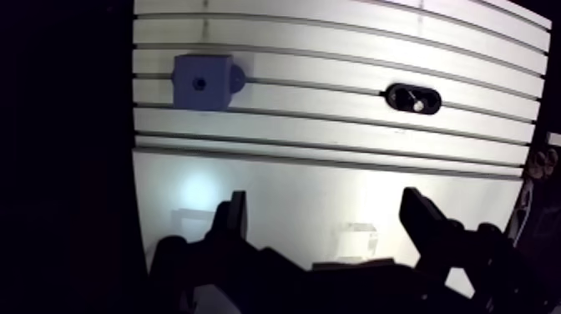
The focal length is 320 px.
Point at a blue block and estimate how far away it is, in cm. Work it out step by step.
Position in the image: (209, 78)
Edges: (208, 55), (208, 110)
Apparent span = 110 - 55 = 55 px
Real span ≈ 7.7 cm
Distance from the camera = focal length × real span / apparent span = 320 × 7.7 / 55 = 44.8 cm
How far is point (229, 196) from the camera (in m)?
0.554
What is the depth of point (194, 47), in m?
0.478
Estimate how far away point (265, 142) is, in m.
0.534
